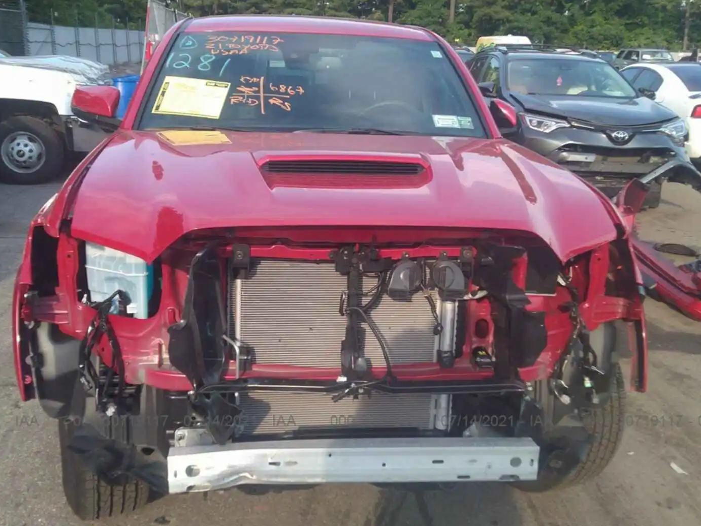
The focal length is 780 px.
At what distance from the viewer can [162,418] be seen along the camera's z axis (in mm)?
2508

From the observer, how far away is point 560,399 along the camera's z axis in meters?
2.72

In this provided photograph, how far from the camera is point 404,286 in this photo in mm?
2479

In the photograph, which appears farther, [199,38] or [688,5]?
[688,5]

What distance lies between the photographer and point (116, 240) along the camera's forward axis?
2.34 meters

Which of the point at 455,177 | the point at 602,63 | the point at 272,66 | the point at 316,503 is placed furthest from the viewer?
the point at 602,63

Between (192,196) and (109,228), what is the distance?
0.88 feet

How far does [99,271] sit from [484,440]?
4.36 ft

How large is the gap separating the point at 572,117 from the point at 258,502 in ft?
20.7

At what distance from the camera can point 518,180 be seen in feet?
9.15

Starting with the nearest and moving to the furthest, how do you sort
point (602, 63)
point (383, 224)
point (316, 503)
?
point (383, 224)
point (316, 503)
point (602, 63)

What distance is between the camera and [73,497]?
9.47 ft

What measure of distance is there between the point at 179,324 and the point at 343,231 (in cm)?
57

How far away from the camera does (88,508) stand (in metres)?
2.89

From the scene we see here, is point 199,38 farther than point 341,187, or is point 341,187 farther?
point 199,38

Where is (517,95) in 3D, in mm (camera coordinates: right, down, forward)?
(1923, -1937, 9072)

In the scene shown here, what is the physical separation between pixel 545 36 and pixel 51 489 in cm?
5639

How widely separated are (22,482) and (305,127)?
194 cm

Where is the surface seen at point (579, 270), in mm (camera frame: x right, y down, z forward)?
(798, 25, 2770)

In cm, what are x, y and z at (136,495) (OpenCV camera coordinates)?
(-80, 87, 294)

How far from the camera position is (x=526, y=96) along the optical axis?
9.01 metres

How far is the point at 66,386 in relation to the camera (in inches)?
102

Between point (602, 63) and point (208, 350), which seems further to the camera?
point (602, 63)
